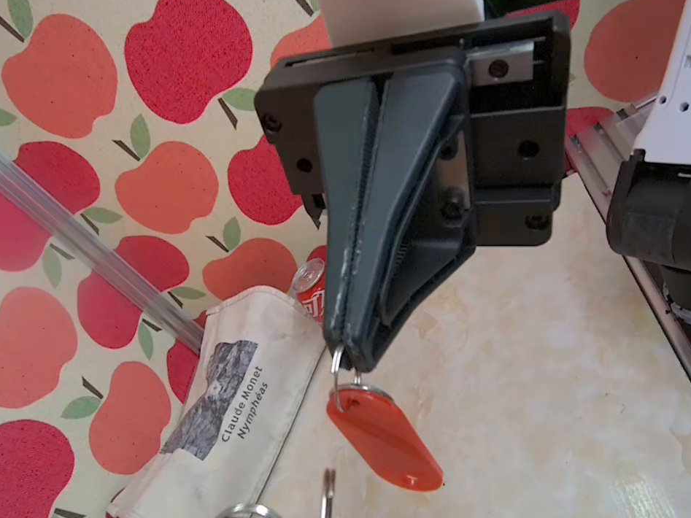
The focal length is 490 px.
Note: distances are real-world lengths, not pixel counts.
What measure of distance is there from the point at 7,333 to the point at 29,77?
1.149ft

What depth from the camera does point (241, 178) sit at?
2.503ft

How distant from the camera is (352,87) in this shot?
15.3 cm

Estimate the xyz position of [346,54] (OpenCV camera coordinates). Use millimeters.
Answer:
(0, -65, 170)

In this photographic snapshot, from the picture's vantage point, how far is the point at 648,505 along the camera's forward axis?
376mm

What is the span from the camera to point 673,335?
0.445 meters

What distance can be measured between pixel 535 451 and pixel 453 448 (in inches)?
3.16

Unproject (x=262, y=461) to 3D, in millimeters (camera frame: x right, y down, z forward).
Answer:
(-110, 246, 620)

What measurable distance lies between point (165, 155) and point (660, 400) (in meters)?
0.683

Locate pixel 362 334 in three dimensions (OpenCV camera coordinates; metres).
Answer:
(0.004, 0.018, 0.121)

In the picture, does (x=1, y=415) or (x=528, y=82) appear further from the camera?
(x=1, y=415)

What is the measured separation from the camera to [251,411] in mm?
639

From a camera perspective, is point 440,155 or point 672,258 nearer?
point 440,155

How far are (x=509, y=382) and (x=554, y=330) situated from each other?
6.9 cm

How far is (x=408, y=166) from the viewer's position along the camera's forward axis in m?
0.136

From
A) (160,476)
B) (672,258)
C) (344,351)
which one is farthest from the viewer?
(160,476)

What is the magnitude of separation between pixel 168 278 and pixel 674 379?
0.776 meters

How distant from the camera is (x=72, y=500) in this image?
2.200 ft

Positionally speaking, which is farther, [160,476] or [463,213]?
[160,476]

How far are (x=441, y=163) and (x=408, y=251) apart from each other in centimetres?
2.8

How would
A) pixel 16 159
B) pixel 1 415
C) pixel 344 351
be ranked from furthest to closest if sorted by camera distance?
pixel 16 159 > pixel 1 415 > pixel 344 351

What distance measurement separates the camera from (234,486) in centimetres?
59.2

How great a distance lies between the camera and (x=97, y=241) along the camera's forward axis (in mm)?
850
